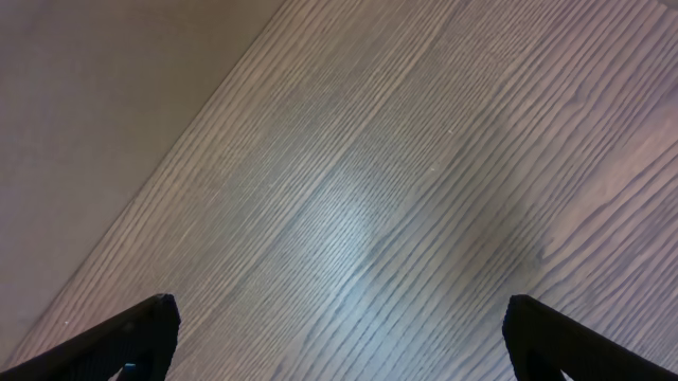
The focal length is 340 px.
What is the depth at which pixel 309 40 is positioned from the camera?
1.248ft

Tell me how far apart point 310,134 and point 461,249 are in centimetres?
19.0

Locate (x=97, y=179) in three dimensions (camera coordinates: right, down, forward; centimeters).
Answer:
(-24.3, -1.0, 34.9)

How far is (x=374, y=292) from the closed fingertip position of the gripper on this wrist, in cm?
25.3

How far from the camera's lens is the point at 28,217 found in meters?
0.315

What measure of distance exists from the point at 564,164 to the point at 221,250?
0.351 m

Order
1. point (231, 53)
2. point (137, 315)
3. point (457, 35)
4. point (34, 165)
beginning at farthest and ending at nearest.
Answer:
point (231, 53)
point (457, 35)
point (34, 165)
point (137, 315)

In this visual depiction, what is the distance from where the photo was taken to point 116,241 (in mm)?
401

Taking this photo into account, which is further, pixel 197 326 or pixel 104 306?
pixel 104 306

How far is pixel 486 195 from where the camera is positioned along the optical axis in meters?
0.326

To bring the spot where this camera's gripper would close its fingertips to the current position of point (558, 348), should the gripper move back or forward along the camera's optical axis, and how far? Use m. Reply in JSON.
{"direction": "back", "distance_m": 0.023}

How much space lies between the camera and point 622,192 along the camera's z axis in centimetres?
30.3

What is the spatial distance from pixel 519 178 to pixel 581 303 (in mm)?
121

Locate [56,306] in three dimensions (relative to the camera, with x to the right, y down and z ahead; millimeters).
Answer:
(-335, 141, 408)

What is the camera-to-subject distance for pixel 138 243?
395mm

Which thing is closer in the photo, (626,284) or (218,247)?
(626,284)

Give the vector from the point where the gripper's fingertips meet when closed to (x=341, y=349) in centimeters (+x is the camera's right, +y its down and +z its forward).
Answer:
(0.6, 12.3, 24.1)

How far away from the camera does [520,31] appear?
0.337 m

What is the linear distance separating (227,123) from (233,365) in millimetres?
262

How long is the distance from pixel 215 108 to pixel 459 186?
0.280 m

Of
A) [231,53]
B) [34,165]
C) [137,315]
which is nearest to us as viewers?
[137,315]

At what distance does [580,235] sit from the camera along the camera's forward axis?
30.6 centimetres

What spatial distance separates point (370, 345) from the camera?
0.331 m

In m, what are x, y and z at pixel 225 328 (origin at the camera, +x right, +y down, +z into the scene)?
(-0.117, 0.148, 0.363)

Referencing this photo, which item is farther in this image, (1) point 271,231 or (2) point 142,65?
(1) point 271,231

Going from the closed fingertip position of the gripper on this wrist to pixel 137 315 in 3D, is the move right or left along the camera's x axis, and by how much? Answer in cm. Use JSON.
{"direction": "left", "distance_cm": 4.5}

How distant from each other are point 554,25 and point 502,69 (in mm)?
64
